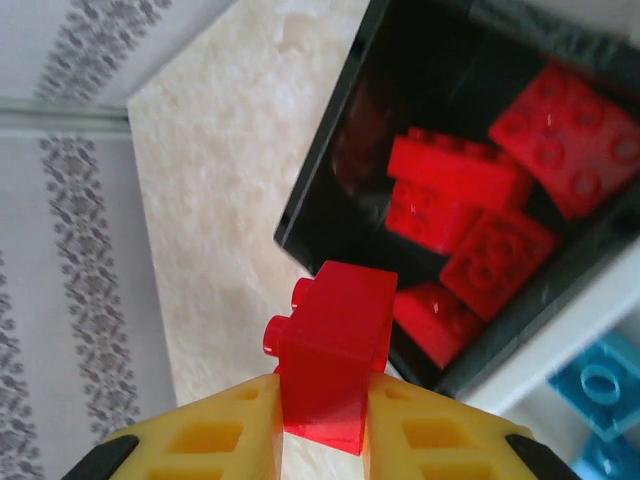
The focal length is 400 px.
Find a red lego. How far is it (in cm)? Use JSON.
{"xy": [334, 339], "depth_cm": 8.2}
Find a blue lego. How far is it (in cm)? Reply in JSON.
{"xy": [598, 382], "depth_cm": 16.2}
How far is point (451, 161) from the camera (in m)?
0.181
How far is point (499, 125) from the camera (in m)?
0.153
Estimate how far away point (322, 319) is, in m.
0.087
